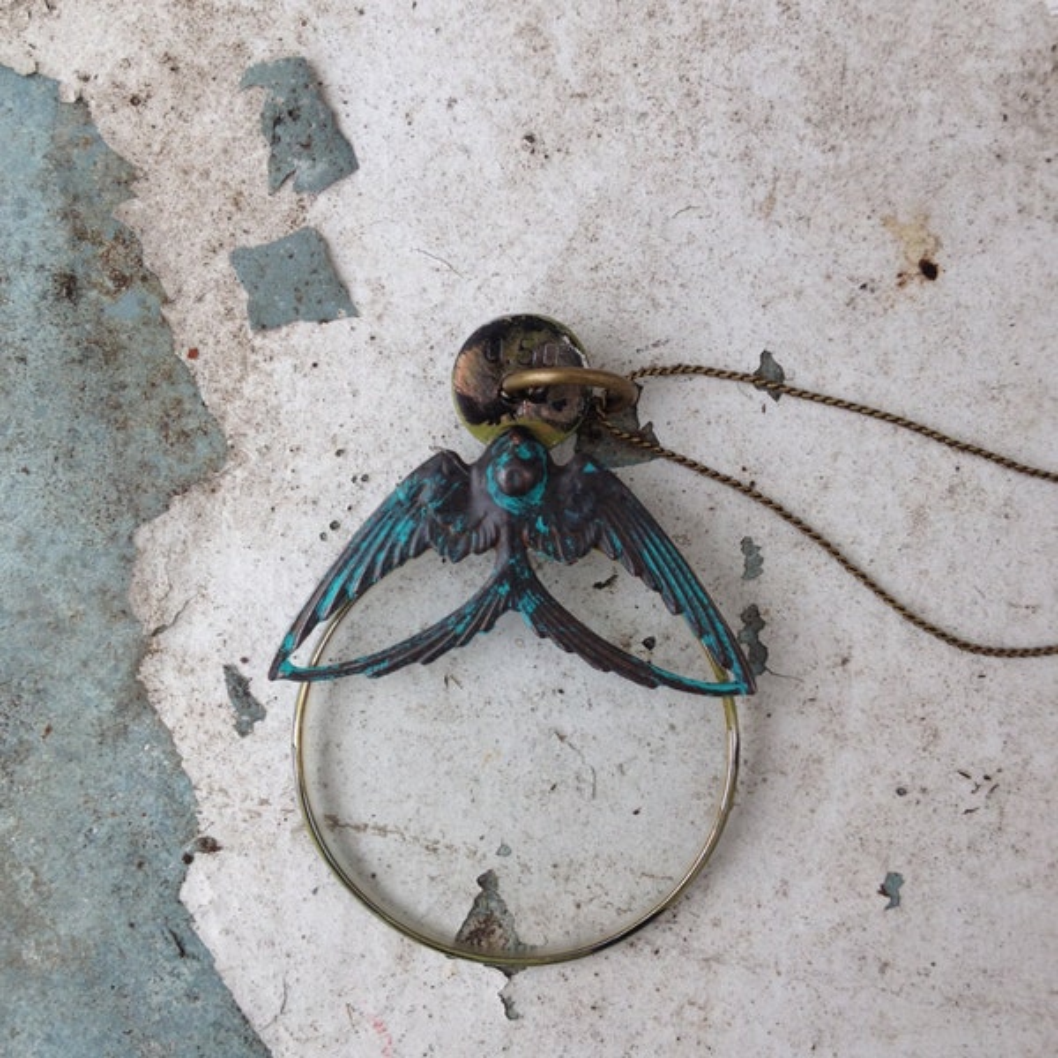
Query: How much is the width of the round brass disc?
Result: 1.5 cm
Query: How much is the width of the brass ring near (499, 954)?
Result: 4.5 cm
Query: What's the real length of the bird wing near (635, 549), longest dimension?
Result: 3.1 cm
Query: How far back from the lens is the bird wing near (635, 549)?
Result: 17.3 cm
